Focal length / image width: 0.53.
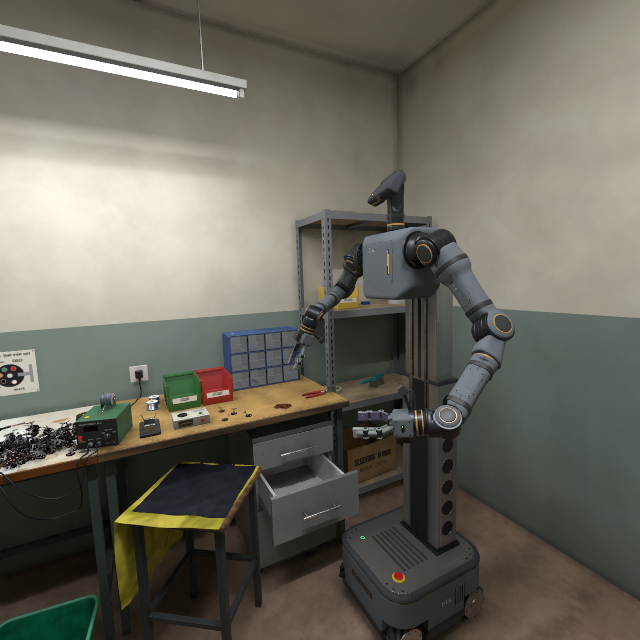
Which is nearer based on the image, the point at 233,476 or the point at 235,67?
the point at 233,476

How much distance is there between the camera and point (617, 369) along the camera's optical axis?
4.758 ft

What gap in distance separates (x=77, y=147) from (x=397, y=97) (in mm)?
1982

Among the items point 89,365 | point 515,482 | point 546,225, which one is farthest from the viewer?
point 515,482

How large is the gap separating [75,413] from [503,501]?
7.359ft

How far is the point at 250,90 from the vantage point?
2006mm

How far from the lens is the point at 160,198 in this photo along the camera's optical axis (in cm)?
184.5

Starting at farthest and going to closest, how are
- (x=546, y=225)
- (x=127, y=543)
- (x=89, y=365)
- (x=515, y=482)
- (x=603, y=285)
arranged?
(x=515, y=482), (x=89, y=365), (x=546, y=225), (x=603, y=285), (x=127, y=543)

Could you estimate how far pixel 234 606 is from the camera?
1.241 m

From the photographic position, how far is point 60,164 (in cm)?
164.4

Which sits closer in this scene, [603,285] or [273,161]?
[603,285]

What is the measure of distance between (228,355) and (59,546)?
1242 millimetres

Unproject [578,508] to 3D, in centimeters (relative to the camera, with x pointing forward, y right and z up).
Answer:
(162.8, 117.8, -85.9)

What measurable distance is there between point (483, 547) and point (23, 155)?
281.7 centimetres

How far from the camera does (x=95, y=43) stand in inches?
65.56

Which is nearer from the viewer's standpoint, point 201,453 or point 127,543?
point 127,543

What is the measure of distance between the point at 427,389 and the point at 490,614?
36.76 inches

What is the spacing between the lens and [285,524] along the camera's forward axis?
4.625 feet

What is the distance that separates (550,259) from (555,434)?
82.5cm

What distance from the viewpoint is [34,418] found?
160.4cm

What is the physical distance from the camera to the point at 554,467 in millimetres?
1709

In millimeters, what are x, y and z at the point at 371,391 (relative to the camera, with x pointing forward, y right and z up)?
(2228, 321, -446)

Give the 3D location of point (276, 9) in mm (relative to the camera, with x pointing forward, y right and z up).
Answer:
(1806, -220, 1570)
